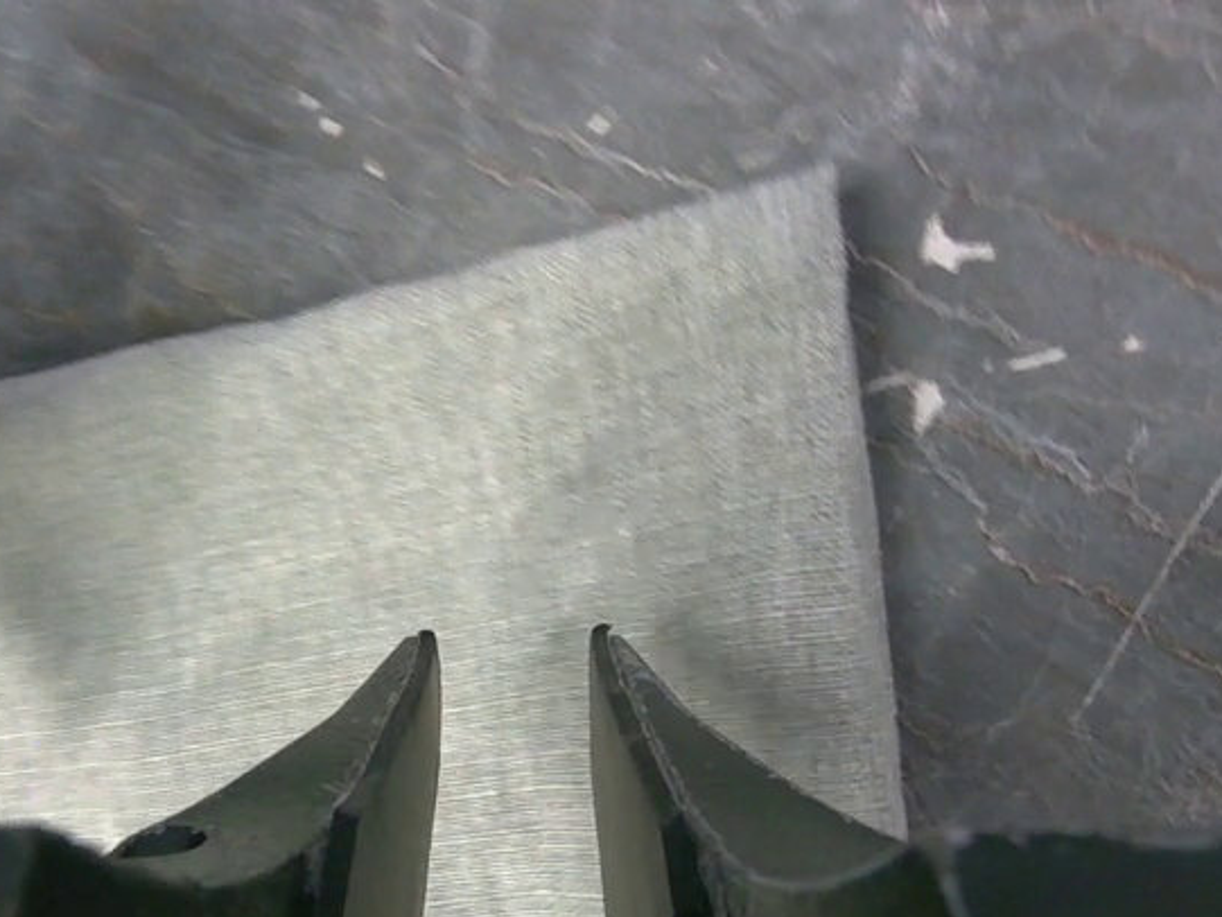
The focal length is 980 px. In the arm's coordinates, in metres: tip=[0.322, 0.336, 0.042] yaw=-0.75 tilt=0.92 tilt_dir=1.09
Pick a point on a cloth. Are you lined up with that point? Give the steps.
Cloth: at (531, 450)
Going straight down, the gripper lands at: (566, 636)
Offset right in the image ≈ -0.005 m
Offset up in the image ≈ 0.033 m
Image right, in the arm's axes = (cos(yaw), sin(yaw)) = (cos(-0.75), sin(-0.75)) = (0.732, -0.682)
Image up, in the arm's axes = (-sin(yaw), cos(yaw)) = (0.682, 0.732)
Move = offset right * image right + offset up * image up = -0.005 * (0.732, -0.682) + 0.033 * (0.682, 0.732) = (0.019, 0.028) m
New position = tip + move = (0.322, 0.336) + (0.019, 0.028) = (0.341, 0.364) m
Length of the move = sqrt(0.019^2 + 0.028^2) = 0.034 m
Lined up (within 0.02 m)? 0.034 >= 0.02, so no
